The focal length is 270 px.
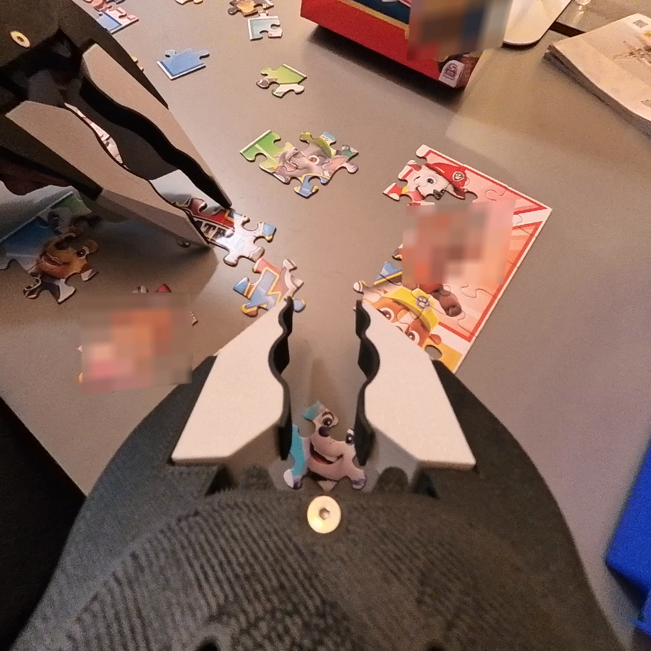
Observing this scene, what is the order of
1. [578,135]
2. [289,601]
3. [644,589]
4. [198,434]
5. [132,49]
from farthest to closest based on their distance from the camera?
[132,49] → [578,135] → [644,589] → [198,434] → [289,601]

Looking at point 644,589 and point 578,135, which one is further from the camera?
point 578,135

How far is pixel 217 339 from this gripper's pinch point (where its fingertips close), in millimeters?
81

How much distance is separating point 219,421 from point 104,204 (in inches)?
6.28

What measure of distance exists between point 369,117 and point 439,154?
75 millimetres

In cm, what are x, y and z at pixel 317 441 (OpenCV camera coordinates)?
(-0.5, 6.8, 16.0)

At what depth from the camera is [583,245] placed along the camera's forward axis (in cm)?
20.6

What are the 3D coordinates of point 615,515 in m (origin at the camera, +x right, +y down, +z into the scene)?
(0.157, 0.103, 0.148)

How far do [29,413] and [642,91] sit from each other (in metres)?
0.553

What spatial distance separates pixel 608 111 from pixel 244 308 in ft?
1.233

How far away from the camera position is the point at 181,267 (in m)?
0.199

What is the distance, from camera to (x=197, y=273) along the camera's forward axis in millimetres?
197

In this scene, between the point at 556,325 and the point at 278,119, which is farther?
the point at 278,119

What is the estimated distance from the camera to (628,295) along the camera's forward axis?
19.2 cm

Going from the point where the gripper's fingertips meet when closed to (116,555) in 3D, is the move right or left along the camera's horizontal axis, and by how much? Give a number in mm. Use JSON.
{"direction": "left", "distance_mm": 37}

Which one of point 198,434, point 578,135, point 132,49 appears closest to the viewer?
point 198,434

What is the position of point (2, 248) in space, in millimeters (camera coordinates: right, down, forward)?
(-239, -57, 203)

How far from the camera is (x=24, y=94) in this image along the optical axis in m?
0.129

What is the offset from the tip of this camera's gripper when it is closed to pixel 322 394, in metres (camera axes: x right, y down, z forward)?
(-0.002, 0.057, 0.017)

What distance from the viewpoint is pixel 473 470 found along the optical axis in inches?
2.41

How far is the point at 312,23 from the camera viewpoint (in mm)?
301

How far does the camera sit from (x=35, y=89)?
0.471 feet

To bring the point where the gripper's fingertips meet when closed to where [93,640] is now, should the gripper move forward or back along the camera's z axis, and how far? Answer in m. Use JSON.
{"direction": "back", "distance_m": 0.116}

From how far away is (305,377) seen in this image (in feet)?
0.567

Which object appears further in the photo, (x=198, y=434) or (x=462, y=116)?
(x=462, y=116)

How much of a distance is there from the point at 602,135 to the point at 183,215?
0.360 meters

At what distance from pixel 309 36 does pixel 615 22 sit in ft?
1.067
